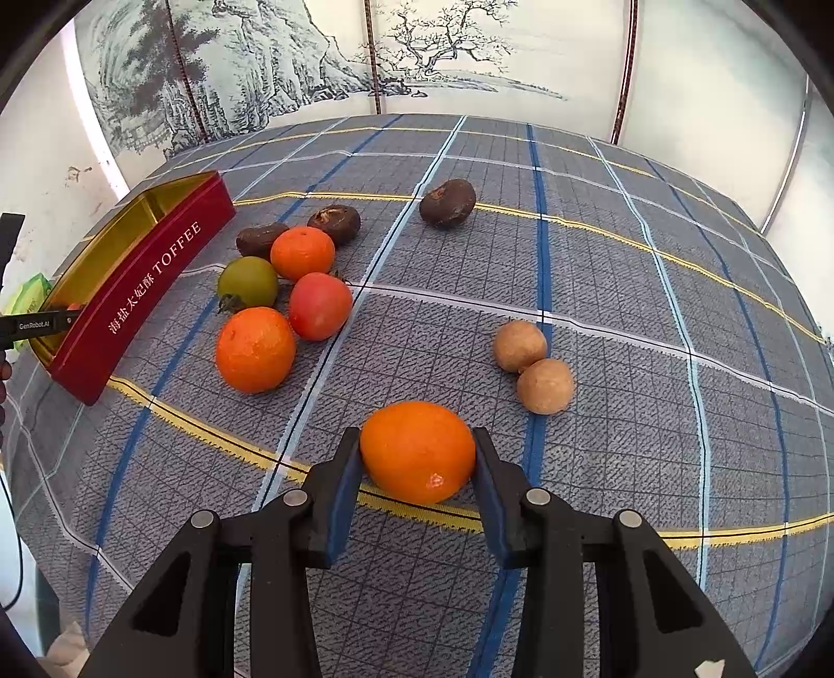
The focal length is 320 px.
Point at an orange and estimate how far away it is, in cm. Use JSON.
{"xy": [417, 451], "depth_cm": 9.6}
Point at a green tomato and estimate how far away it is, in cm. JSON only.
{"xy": [248, 283], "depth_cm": 15.4}
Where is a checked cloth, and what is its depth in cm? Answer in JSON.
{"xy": [652, 313], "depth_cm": 16.4}
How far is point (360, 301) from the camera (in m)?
0.177
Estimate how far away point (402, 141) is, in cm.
33.5
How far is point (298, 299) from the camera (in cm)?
14.6
